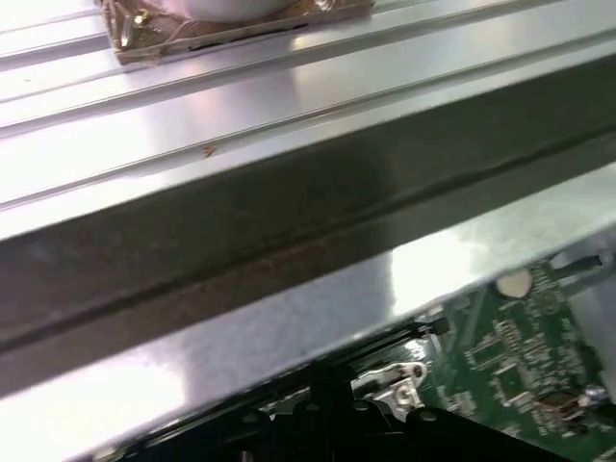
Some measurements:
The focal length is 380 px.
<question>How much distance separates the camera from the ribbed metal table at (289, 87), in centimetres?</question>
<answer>The ribbed metal table at (289, 87) appears at a camera distance of 22.1 cm.</answer>
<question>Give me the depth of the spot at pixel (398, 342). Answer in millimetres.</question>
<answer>From the viewpoint of this photo, the spot at pixel (398, 342) is 178 mm away.</answer>
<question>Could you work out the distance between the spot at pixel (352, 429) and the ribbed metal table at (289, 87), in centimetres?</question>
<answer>The actual distance between the spot at pixel (352, 429) and the ribbed metal table at (289, 87) is close to 18.4 cm.</answer>
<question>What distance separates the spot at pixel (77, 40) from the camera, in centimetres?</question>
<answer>From the viewpoint of this photo, the spot at pixel (77, 40) is 20.8 cm away.</answer>
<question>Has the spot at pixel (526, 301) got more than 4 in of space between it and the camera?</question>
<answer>Yep</answer>
